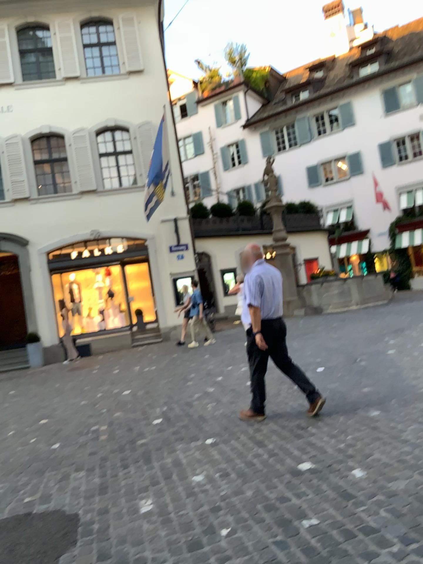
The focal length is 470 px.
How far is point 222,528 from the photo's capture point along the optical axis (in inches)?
102

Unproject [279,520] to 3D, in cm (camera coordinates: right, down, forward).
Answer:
(38, 134, 259)

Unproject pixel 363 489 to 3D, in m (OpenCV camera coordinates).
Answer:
(0.90, 1.25, 2.77)

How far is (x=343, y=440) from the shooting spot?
350 centimetres

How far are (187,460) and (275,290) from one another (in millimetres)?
1666

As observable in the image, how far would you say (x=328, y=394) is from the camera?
179 inches

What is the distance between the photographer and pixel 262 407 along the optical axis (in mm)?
4441

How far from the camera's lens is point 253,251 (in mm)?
4426

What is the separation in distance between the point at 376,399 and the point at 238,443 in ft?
4.54

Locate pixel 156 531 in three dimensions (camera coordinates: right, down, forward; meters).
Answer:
(-0.31, 1.45, 2.69)

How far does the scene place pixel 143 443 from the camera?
416 cm

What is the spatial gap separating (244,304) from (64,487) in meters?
2.10

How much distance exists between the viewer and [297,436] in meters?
3.73

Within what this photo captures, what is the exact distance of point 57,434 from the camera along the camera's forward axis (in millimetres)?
4848

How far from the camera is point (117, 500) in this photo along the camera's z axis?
3.15m
